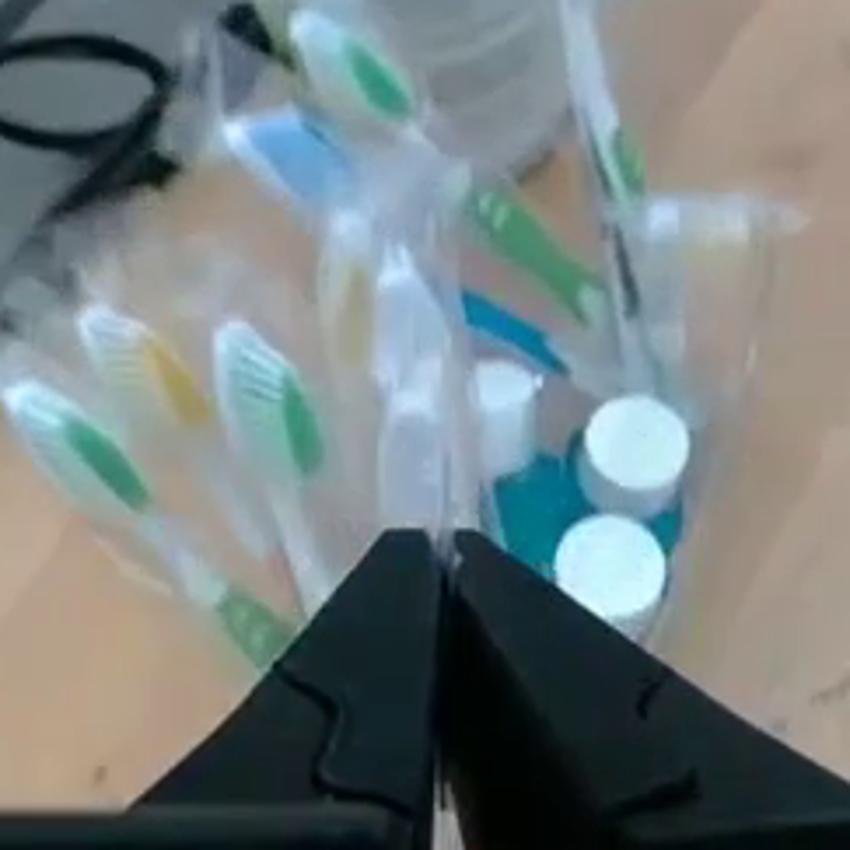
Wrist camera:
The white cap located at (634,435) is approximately 2.2 centimeters in width.
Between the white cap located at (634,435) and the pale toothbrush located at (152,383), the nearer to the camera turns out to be the pale toothbrush.
